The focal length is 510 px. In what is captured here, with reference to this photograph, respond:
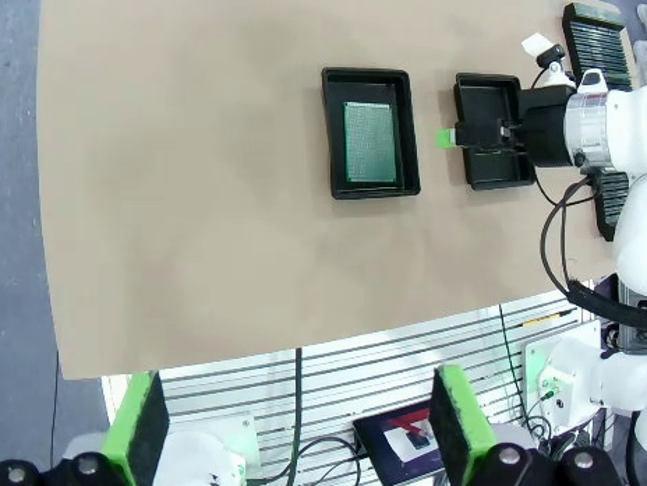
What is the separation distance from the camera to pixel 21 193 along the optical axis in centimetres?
131.8

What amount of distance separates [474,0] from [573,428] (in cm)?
95.2

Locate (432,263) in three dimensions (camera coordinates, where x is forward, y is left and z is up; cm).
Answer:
(77.1, -17.1, -3.2)

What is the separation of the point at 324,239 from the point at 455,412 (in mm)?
596

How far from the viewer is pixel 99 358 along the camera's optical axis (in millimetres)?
608

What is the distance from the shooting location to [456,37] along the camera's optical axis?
0.792 metres

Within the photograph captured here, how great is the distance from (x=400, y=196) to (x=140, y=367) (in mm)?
436

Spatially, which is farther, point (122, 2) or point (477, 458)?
point (122, 2)

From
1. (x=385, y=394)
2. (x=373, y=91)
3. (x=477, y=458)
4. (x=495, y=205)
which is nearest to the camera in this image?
(x=477, y=458)

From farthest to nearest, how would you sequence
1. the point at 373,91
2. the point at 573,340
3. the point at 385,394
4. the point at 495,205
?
the point at 573,340 → the point at 385,394 → the point at 495,205 → the point at 373,91

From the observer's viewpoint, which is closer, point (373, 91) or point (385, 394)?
point (373, 91)

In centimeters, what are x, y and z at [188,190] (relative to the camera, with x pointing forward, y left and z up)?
(64.8, 17.8, 6.9)

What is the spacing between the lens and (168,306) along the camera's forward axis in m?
0.639

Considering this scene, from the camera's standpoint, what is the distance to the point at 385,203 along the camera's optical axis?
744 mm

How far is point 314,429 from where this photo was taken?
2.795ft

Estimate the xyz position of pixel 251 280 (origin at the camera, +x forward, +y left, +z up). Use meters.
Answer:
(0.676, 0.097, -0.051)

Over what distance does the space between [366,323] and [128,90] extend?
1.547 ft

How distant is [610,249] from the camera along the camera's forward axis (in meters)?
0.916

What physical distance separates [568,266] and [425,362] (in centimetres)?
32.6

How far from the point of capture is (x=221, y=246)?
66.3cm

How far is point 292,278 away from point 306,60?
316 millimetres

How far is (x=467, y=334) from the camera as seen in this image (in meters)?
0.944

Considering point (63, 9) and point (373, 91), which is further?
point (373, 91)
